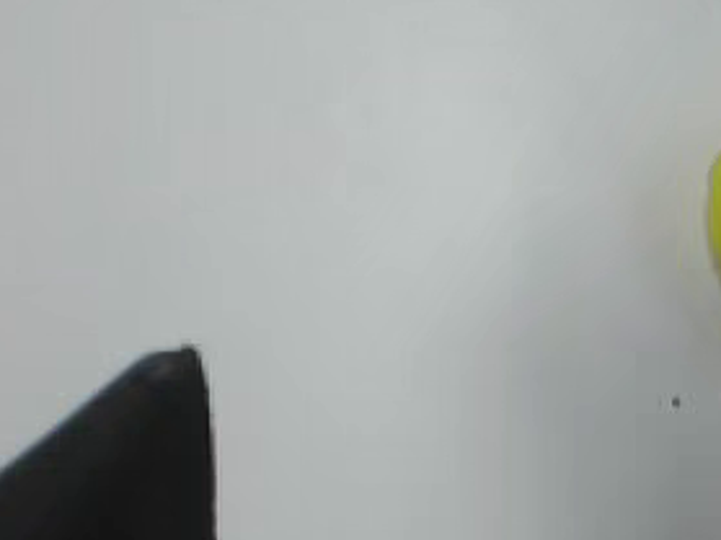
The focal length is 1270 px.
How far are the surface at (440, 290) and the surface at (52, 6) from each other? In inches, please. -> 6
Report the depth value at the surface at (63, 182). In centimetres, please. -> 40
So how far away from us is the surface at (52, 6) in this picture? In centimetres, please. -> 41
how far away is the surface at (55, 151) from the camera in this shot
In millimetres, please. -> 404
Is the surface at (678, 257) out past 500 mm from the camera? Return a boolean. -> False
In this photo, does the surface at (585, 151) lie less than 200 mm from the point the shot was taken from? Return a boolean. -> False
